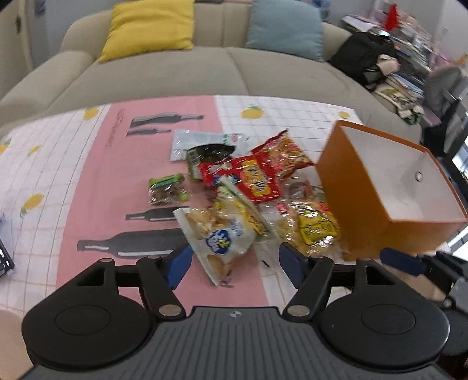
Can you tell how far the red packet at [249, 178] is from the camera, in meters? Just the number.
0.338
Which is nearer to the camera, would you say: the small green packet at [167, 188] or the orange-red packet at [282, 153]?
small green packet
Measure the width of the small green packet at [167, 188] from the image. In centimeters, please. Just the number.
5.2
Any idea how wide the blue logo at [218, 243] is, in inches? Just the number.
1.2
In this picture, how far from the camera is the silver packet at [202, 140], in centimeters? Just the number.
38.7
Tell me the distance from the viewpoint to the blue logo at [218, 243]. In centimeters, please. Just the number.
24.3
